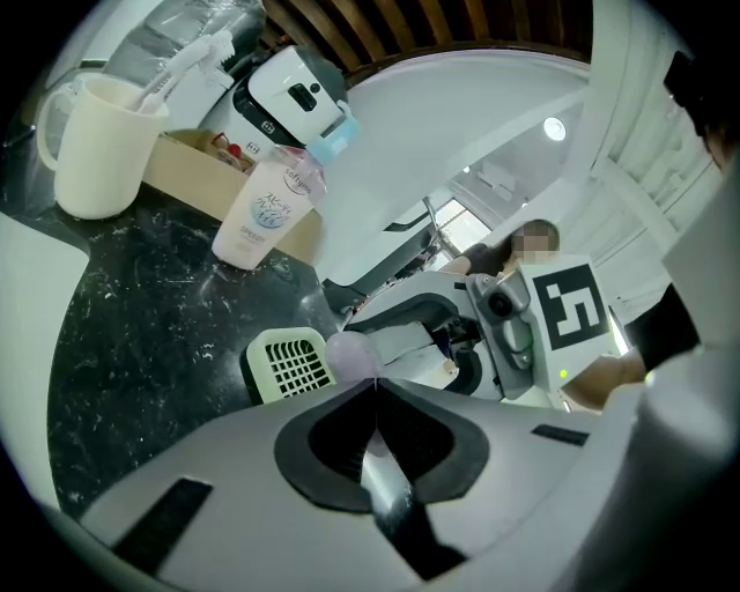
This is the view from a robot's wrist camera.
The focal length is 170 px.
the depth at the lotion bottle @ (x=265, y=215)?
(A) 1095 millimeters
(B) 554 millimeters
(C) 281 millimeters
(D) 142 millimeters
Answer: (D) 142 millimeters
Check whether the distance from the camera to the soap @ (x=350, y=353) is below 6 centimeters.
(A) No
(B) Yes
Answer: (A) No
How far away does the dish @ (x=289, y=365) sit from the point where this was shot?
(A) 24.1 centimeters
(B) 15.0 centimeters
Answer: (B) 15.0 centimeters
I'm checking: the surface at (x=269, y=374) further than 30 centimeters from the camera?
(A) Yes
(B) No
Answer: (B) No
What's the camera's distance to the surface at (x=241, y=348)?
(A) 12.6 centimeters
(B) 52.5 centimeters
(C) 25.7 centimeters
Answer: (A) 12.6 centimeters
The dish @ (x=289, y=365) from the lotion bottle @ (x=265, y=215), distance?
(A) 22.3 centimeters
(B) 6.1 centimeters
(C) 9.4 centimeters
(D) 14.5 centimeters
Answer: (D) 14.5 centimeters
